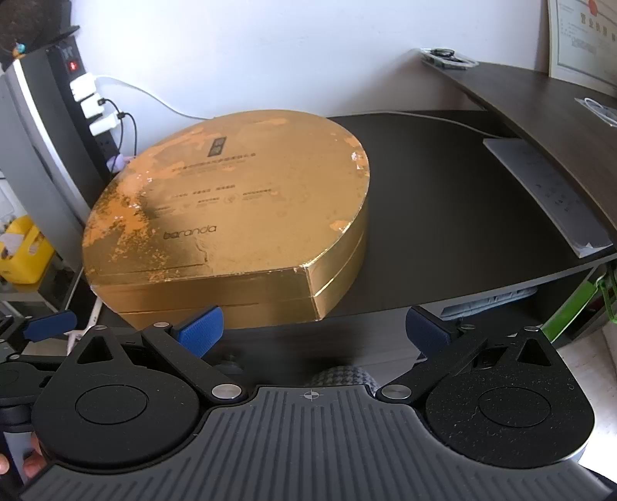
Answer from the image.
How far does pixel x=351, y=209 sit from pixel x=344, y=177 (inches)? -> approximately 1.9 inches
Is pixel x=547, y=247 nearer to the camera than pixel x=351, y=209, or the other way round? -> pixel x=351, y=209
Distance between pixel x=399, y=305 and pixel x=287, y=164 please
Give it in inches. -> approximately 7.5 inches
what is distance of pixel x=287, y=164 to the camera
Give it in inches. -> approximately 12.1 inches
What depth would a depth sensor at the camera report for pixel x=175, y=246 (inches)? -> approximately 9.6 inches
